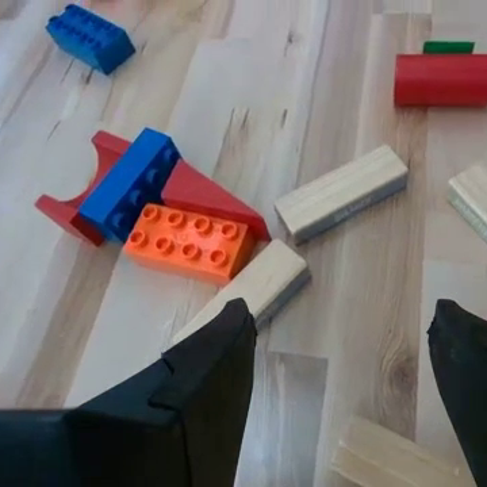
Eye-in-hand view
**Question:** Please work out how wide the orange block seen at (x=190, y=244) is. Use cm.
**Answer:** 3.3 cm

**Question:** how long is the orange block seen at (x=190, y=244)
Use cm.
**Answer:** 6.5 cm

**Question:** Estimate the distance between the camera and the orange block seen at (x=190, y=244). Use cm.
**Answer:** 23.3 cm

